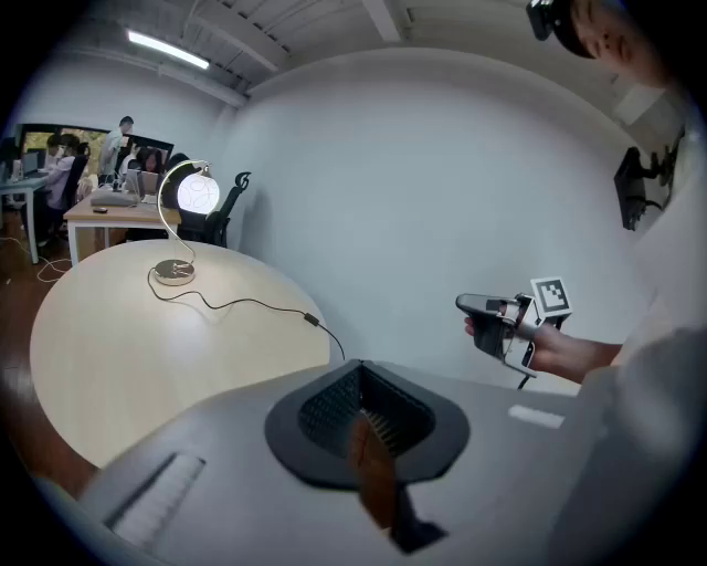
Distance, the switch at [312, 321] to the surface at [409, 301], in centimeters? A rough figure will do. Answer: 53 cm
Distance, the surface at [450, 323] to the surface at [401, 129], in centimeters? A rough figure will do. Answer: 118 cm
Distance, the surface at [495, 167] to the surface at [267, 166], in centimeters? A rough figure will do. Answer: 185 cm
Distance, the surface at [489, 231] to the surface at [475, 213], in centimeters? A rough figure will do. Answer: 11 cm
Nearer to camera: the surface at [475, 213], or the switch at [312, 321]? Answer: the switch at [312, 321]
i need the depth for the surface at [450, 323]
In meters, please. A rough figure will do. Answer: 0.79 m
